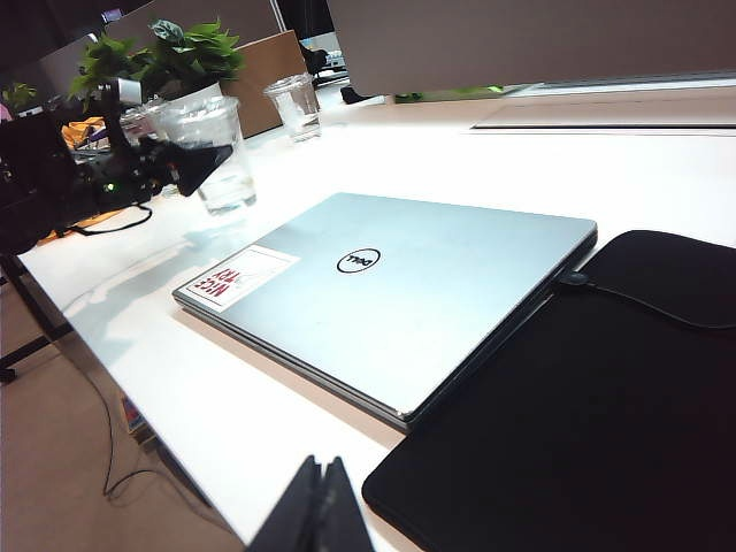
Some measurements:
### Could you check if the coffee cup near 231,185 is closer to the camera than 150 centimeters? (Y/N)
Y

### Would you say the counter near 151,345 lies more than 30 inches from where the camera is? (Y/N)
N

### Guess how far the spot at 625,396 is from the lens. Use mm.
273

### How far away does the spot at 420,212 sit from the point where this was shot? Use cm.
50.7

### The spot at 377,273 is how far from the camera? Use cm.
42.8

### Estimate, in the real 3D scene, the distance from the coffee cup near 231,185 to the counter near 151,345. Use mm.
241

